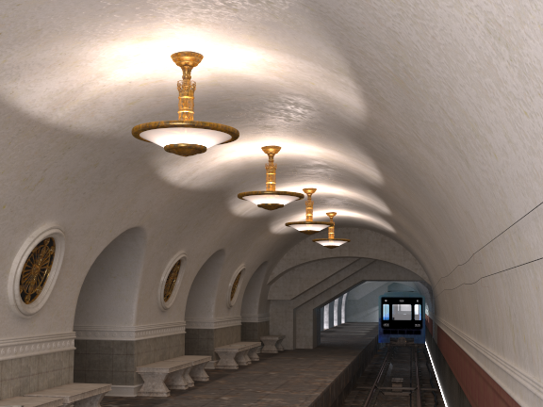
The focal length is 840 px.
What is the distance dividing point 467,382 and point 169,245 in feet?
19.4

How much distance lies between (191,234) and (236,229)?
109 inches

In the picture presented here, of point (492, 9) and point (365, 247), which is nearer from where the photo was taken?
point (492, 9)

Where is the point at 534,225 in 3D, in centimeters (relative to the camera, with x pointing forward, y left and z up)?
(437, -137, -12)

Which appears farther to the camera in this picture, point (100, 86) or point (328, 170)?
point (328, 170)

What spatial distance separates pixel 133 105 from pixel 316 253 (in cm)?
1807

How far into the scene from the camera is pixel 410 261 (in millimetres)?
26296

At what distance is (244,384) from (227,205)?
142 inches

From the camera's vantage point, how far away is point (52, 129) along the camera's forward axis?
867 centimetres

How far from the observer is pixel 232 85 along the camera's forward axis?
29.5 ft

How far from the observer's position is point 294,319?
28.7 metres

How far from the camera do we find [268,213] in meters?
19.5

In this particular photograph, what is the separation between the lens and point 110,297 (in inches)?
578

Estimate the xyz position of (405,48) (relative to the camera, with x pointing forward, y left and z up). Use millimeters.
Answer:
(4912, -781, 901)

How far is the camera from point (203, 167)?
42.6 feet

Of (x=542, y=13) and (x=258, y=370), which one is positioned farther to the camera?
(x=258, y=370)

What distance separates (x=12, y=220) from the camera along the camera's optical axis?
9398 mm

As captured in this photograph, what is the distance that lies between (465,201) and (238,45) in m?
2.39

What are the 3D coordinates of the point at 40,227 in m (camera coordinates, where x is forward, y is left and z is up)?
(10.11, 2.81, -0.29)

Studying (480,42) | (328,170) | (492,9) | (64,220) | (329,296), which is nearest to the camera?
(492,9)

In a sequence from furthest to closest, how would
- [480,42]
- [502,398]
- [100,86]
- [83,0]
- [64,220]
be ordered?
[64,220] > [100,86] > [502,398] > [83,0] > [480,42]

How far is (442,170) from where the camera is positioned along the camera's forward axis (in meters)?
7.17

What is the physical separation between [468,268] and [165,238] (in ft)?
22.3
